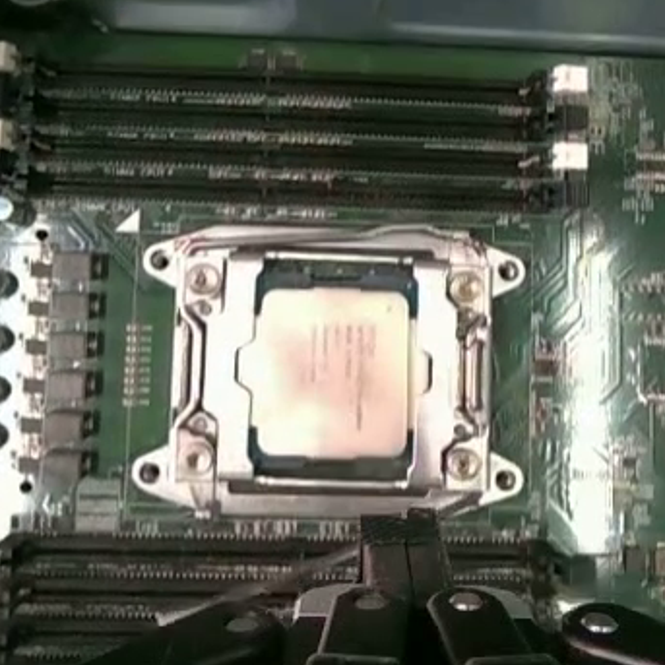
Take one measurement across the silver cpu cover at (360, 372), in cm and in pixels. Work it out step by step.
Physical size ≈ 8.2 cm
Endpoints: (173, 372), (487, 372)
Size in the image = 487 - 173 = 314 px
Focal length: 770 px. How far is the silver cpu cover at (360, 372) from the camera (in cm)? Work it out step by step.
Distance = focal length * physical size / size in the image = 770 * 8.2 / 314 = 20.1 cm
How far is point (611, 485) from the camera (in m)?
0.21
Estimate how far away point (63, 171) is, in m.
0.20
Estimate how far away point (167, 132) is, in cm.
20.8
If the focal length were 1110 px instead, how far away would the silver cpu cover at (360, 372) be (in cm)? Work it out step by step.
Distance = focal length * physical size / size in the image = 1110 * 8.2 / 314 = 29.0 cm
